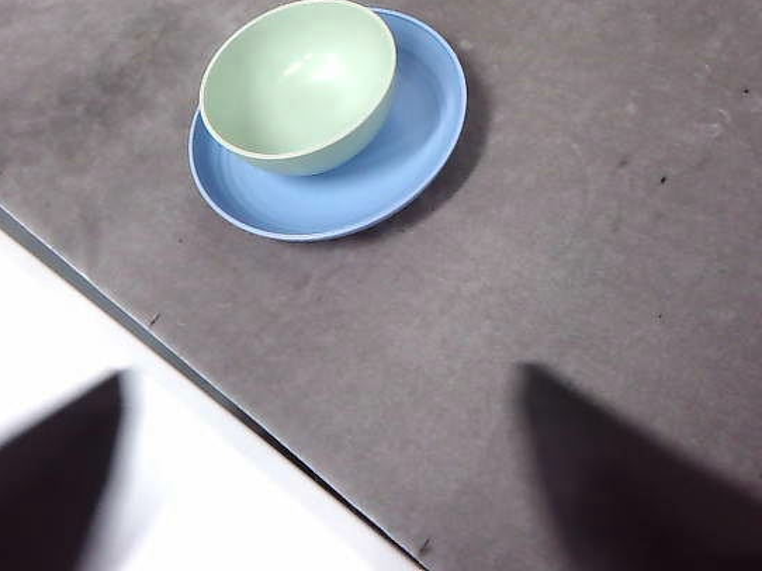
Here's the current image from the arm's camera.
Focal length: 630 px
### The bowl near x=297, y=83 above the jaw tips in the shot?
Yes.

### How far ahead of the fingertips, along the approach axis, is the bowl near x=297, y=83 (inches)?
Estimated 14.6 inches.

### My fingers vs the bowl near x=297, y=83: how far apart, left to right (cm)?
From here, 1.9 centimetres to the left.

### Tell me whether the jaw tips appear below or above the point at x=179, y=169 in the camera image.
The jaw tips appear below the point at x=179, y=169 in the camera image.

